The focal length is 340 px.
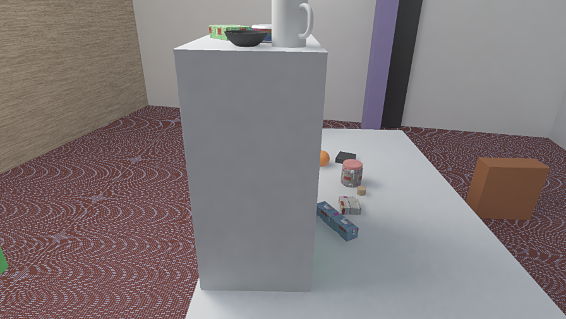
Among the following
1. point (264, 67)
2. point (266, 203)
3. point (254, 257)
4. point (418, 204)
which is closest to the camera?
point (264, 67)

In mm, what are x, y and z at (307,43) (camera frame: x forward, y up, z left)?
(750, 258, -56)

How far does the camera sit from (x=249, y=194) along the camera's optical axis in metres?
0.75

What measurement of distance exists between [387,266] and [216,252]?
1.603ft

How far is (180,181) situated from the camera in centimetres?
278.9

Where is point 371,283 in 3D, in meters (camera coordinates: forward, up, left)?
(0.902, -0.332, -0.237)

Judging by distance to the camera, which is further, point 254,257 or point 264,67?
point 254,257

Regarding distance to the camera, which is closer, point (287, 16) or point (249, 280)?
point (287, 16)

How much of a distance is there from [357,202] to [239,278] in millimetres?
545

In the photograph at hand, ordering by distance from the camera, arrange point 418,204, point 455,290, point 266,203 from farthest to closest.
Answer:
point 418,204, point 455,290, point 266,203

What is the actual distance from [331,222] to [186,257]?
1171 mm

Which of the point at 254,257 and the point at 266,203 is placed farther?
the point at 254,257

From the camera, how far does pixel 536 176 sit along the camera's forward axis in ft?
7.29

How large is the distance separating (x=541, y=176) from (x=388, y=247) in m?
1.83

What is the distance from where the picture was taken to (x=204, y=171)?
72.6 centimetres

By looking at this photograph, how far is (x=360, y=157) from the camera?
1.65 meters

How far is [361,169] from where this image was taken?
135.0 centimetres

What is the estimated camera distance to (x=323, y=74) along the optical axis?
63.8cm

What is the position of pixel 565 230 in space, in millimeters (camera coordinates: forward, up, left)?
(2262, -479, -1906)

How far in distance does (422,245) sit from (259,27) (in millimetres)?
805

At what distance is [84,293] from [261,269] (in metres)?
1.35

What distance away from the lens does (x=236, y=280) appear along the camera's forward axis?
2.807ft

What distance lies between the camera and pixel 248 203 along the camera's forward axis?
75.9 cm
